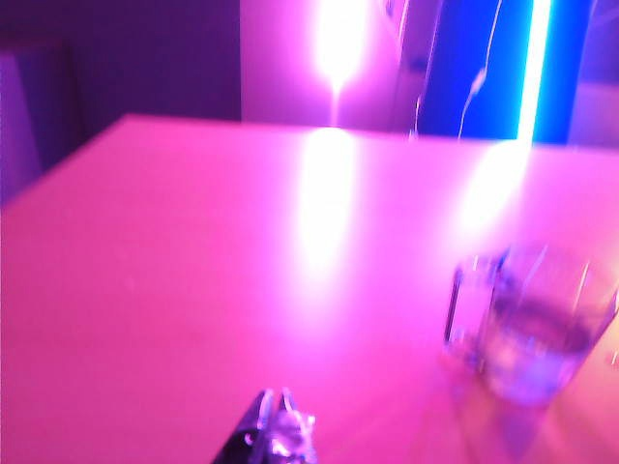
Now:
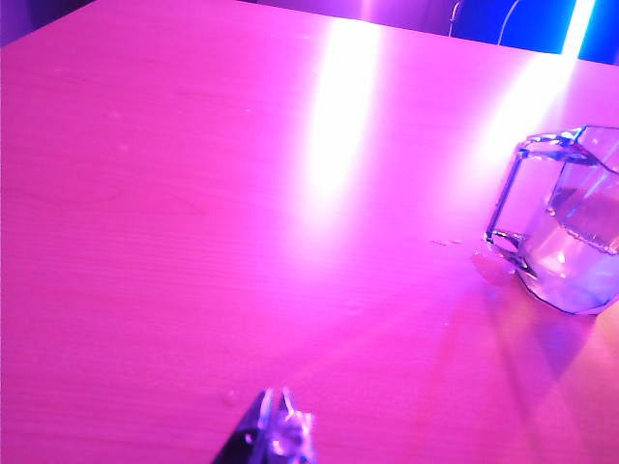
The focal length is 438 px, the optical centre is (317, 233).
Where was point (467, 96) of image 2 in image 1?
[431, 198]
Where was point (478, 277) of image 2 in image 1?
[443, 377]
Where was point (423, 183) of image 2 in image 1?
[394, 288]
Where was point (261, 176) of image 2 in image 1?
[253, 297]
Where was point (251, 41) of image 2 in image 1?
[241, 165]
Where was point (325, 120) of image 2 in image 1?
[307, 236]
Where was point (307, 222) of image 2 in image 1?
[294, 338]
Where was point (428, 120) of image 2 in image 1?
[397, 226]
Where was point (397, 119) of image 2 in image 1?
[370, 228]
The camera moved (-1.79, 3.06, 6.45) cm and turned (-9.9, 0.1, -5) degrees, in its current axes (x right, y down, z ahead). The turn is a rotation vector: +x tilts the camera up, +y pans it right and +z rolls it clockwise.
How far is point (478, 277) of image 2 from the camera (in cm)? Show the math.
Match in image 1: (443, 377)
Lens distortion: small
Without the rotation = (443, 377) rotated by (9.9, -0.1, 5) degrees = (428, 307)
Shift in x = 428 - 478 = -50 px
Pixels from centre = 428 - 317 = 111 px
Depth = (focal length * move right - pixels from centre * move ahead) / shift = (438 * (-1.79) - 111 * 6.45) / (-50) = (-784.02 - 715.95) / (-50) = -1499.97 / (-50) = 30.0 cm
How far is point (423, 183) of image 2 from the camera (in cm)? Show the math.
Match in image 1: (394, 288)
Lens distortion: small
Without the rotation = (394, 288) rotated by (9.9, -0.1, 5) degrees = (391, 219)
Shift in y = 219 - 183 = 36 px
Pixels from centre = 219 - 233 = -14 px
Depth = (focal length * move down - pixels from centre * move ahead) / shift = (438 * 3.06 - (-14) * 6.45) / 36 = (1340.28 - (-90.3)) / 36 = 1430.58 / 36 = 39.7 cm
